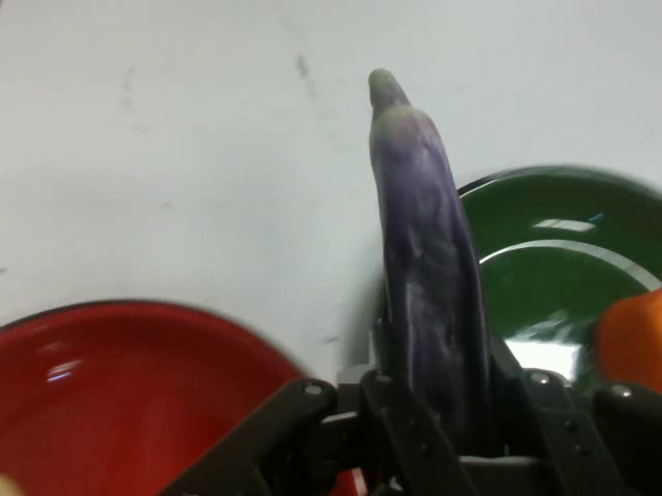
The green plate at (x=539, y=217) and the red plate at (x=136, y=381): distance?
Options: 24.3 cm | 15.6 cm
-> 24.3 cm
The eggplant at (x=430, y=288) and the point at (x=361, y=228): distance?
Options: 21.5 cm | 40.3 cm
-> 21.5 cm
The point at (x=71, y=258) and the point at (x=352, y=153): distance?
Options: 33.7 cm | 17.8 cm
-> 17.8 cm
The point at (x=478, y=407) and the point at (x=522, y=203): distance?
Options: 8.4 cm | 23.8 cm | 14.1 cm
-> 23.8 cm
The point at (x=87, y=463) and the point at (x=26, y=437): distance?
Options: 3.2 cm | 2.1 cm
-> 3.2 cm
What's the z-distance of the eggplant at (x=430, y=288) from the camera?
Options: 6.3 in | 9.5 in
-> 6.3 in
